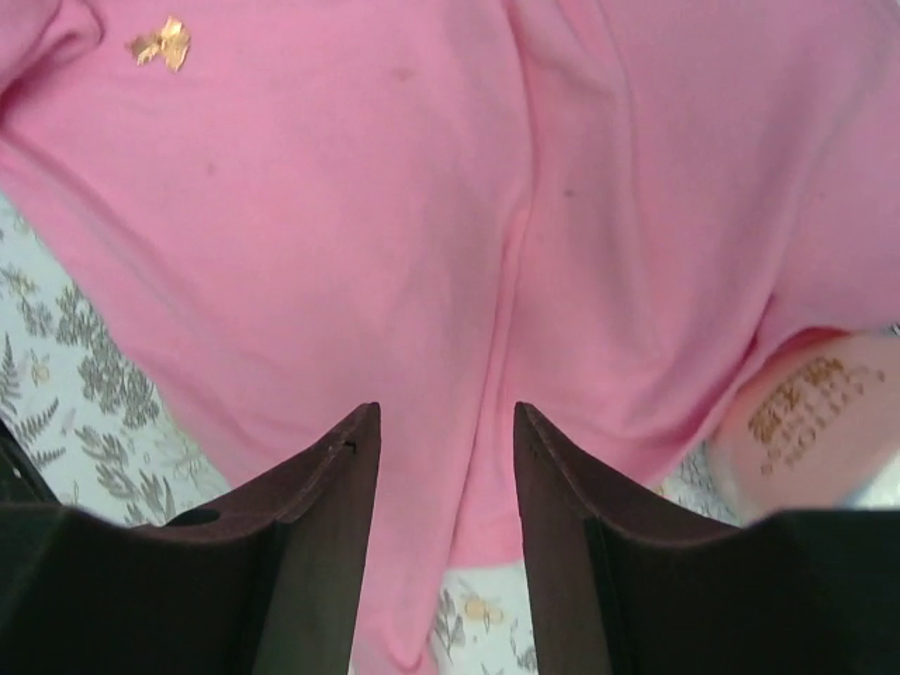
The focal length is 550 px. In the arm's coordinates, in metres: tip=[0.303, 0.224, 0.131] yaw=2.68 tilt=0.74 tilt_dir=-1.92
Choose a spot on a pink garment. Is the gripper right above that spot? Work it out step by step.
Pink garment: pixel (447, 211)
Where the gripper would land: (472, 357)
Offset right in the image ≈ -0.012 m
Offset up in the image ≈ 0.064 m
Image right, in the arm's axes = (cos(yaw), sin(yaw)) = (cos(2.68), sin(2.68)) = (-0.895, 0.445)
Image up, in the arm's axes = (-sin(yaw), cos(yaw)) = (-0.445, -0.895)
Move = offset right × image right + offset up × image up = -0.012 × (-0.895, 0.445) + 0.064 × (-0.445, -0.895) = (-0.018, -0.063) m
Goal = tip + move = (0.303, 0.224) + (-0.018, -0.063) = (0.285, 0.161) m
Distance to move = √((-0.018)² + (-0.063)²) = 0.066 m
Lined up (within 0.02 m)? 0.066 ≥ 0.02, so no
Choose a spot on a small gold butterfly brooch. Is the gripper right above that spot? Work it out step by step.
Small gold butterfly brooch: pixel (170, 42)
Where the gripper would land: (472, 357)
Offset right in the image ≈ -0.142 m
Offset up in the image ≈ 0.144 m
Image right, in the arm's axes = (cos(yaw), sin(yaw)) = (cos(2.68), sin(2.68)) = (-0.895, 0.445)
Image up, in the arm's axes = (-sin(yaw), cos(yaw)) = (-0.445, -0.895)
Move = offset right × image right + offset up × image up = -0.142 × (-0.895, 0.445) + 0.144 × (-0.445, -0.895) = (0.063, -0.192) m
Goal = tip + move = (0.303, 0.224) + (0.063, -0.192) = (0.366, 0.032) m
Distance to move = √(0.063² + (-0.192)²) = 0.202 m
Lined up (within 0.02 m)? 0.202 ≥ 0.02, so no
